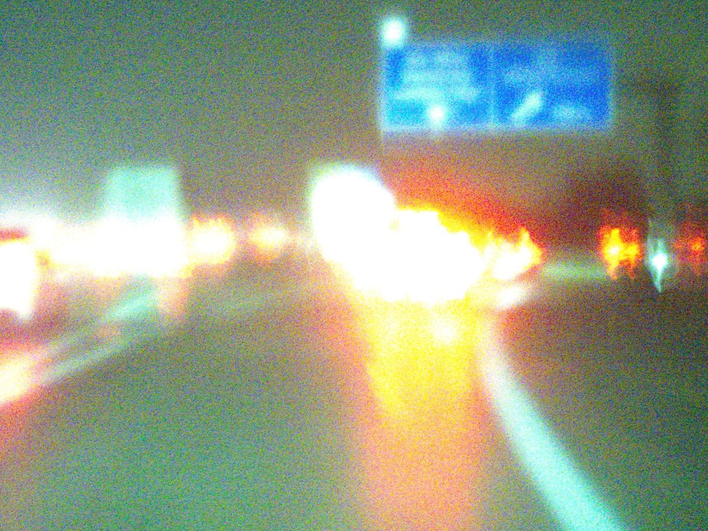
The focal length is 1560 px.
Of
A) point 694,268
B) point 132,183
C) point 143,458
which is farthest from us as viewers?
point 132,183

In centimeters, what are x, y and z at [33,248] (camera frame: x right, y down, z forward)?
(-442, -23, 2148)

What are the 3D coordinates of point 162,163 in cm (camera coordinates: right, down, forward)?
(-670, -353, 5462)

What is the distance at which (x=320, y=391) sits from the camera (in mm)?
15116

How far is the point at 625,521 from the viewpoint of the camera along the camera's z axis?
847 centimetres

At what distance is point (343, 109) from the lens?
55.2m

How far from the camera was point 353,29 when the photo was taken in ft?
181

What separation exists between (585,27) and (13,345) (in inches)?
1449

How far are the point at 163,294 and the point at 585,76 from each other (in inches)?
653

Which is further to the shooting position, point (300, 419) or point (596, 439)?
point (300, 419)

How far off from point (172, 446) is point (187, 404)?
9.35ft

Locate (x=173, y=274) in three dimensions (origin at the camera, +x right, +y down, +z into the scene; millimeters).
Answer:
(-6346, 306, 54717)

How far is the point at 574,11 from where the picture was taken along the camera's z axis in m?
54.4

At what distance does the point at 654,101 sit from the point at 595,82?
2168 mm

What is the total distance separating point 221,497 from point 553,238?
46.6 meters

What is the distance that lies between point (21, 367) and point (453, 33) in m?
39.4

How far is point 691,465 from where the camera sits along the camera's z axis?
10.3 m

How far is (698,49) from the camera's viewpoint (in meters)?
54.0

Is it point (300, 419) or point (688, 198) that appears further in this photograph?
point (688, 198)

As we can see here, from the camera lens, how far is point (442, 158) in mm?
55171

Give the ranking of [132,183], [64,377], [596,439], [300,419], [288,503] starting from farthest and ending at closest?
[132,183]
[64,377]
[300,419]
[596,439]
[288,503]

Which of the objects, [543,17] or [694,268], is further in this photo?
[543,17]

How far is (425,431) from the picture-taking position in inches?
492
